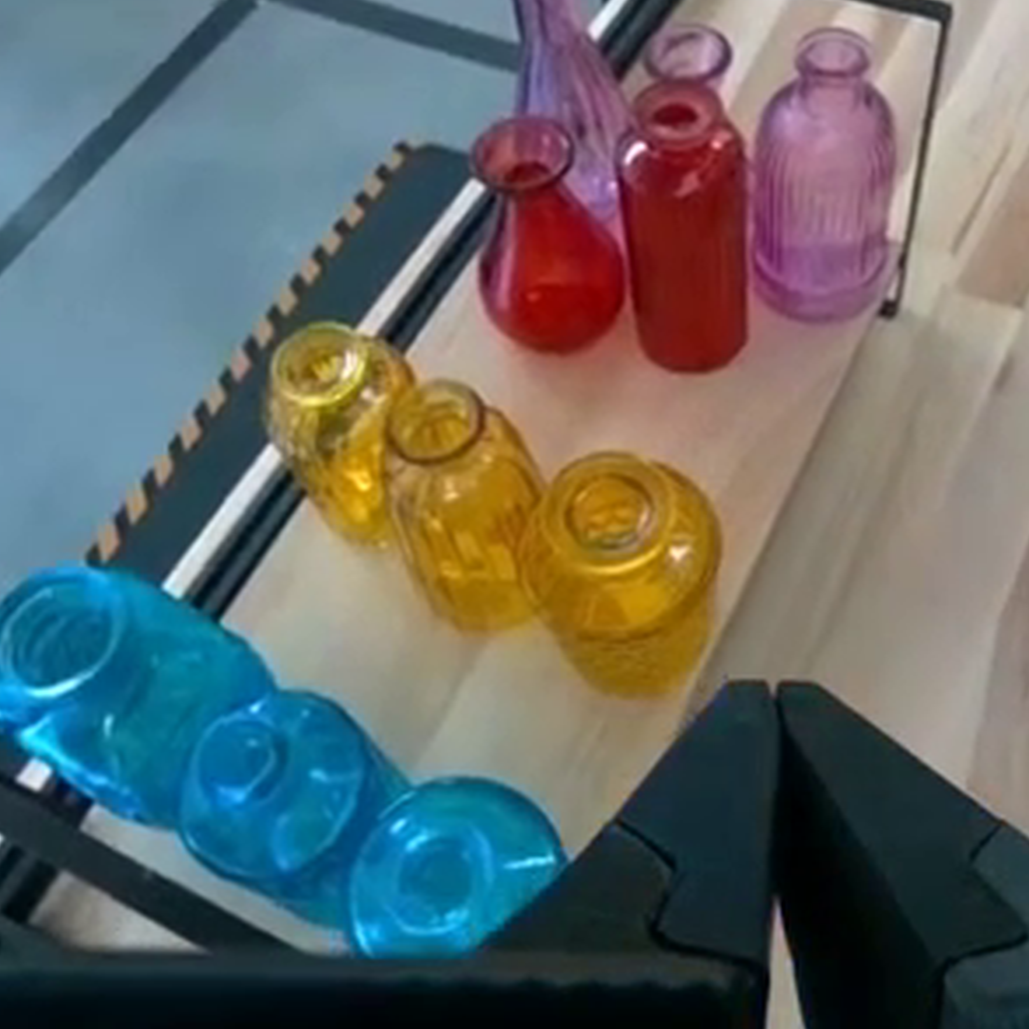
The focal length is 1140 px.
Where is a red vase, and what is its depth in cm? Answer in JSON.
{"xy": [551, 267], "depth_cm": 49.1}
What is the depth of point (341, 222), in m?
1.80
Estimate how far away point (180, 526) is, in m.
1.54
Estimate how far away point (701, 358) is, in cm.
51.9
